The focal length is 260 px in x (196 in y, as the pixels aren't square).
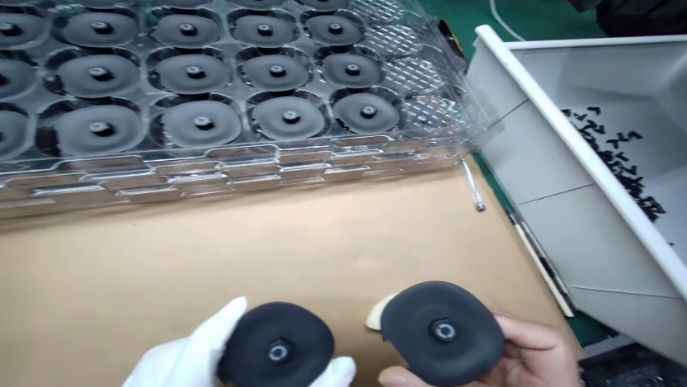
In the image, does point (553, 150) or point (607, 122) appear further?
point (607, 122)

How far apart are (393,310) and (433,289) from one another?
2.8 centimetres

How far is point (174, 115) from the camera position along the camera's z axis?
8.52 inches

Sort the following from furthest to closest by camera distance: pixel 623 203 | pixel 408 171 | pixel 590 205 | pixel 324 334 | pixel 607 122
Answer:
pixel 607 122 → pixel 408 171 → pixel 590 205 → pixel 623 203 → pixel 324 334

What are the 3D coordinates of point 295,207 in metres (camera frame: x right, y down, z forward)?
(-0.052, 0.019, 0.279)

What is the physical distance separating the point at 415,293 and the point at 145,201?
0.872ft

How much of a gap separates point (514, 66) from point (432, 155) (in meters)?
0.127

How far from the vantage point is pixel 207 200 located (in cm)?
26.8

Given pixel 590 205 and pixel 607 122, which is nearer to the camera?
pixel 590 205

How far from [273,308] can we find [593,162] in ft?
0.924

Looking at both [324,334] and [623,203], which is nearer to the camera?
[324,334]

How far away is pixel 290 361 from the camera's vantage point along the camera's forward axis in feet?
0.473

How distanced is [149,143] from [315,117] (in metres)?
0.138

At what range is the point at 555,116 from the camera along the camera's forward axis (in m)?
0.241

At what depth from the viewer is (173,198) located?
0.850ft

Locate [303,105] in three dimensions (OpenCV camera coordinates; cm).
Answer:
(-3.7, -10.6, 24.3)

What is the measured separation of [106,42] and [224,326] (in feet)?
1.075

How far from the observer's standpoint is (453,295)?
15.2 centimetres

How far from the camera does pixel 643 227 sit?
0.206m

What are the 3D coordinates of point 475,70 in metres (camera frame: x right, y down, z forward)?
(0.149, -0.186, 0.310)

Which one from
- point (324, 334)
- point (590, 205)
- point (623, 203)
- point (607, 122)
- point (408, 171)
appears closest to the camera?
point (324, 334)

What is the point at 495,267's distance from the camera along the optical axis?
0.287 m

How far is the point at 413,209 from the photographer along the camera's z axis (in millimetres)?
304
